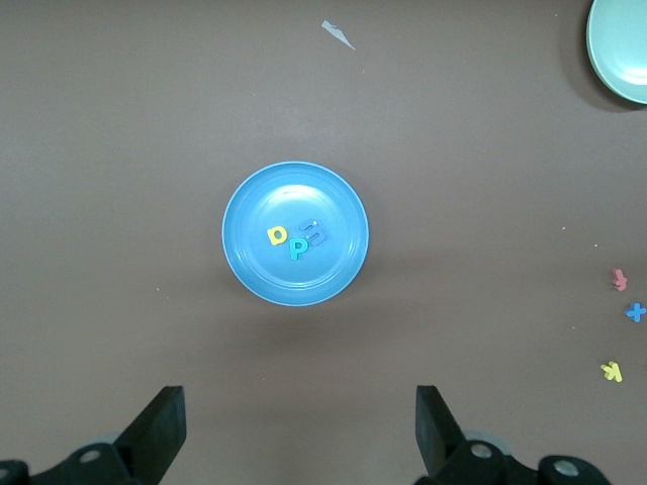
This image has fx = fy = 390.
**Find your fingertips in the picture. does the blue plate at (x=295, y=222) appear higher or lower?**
higher

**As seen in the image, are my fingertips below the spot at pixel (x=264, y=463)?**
no

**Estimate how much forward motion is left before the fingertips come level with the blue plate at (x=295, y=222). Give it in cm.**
38.8

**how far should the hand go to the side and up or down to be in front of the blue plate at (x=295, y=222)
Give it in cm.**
left 3.3, up 6.2

